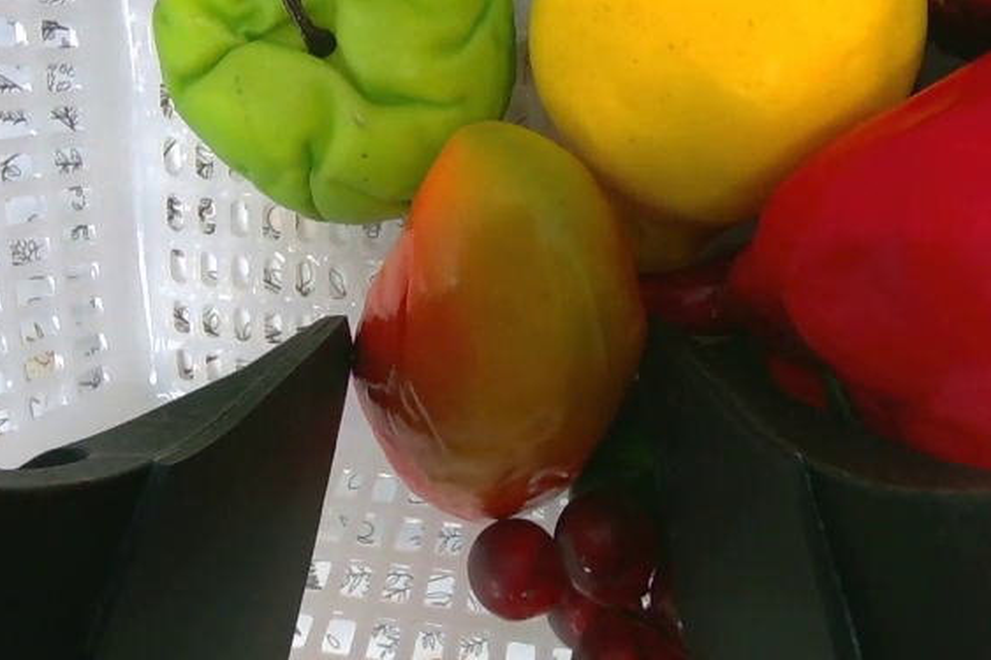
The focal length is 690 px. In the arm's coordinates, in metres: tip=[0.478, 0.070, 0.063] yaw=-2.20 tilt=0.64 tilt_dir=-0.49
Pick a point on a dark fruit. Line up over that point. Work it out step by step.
Dark fruit: at (516, 572)
Spot straight below the gripper: (492, 334)
Offset right in the image ≈ 0.007 m
Offset up in the image ≈ -0.042 m
Image right, in the arm's axes = (cos(yaw), sin(yaw)) = (cos(-2.20), sin(-2.20)) = (-0.589, -0.808)
Image up, in the arm's axes = (-sin(yaw), cos(yaw)) = (0.808, -0.589)
Move = offset right × image right + offset up × image up = 0.007 × (-0.589, -0.808) + (-0.042) × (0.808, -0.589) = (-0.038, 0.019) m
Goal = tip + move = (0.478, 0.070) + (-0.038, 0.019) = (0.440, 0.089) m
Distance to move = √((-0.038)² + 0.019²) = 0.042 m
Lined up before the move (within 0.02 m)? 0.042 ≥ 0.02, so no
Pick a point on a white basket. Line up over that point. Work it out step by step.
White basket: at (117, 271)
Spot straight below the gripper: (492, 334)
Offset right in the image ≈ -0.111 m
Offset up in the image ≈ 0.001 m
Image right, in the arm's axes = (cos(yaw), sin(yaw)) = (cos(-2.20), sin(-2.20)) = (-0.589, -0.808)
Image up, in the arm's axes = (-sin(yaw), cos(yaw)) = (0.808, -0.589)
Move = offset right × image right + offset up × image up = -0.111 × (-0.589, -0.808) + 0.001 × (0.808, -0.589) = (0.066, 0.089) m
Goal = tip + move = (0.478, 0.070) + (0.066, 0.089) = (0.544, 0.159) m
Distance to move = √(0.066² + 0.089²) = 0.111 m
Lined up before the move (within 0.02 m)? 0.111 ≥ 0.02, so no
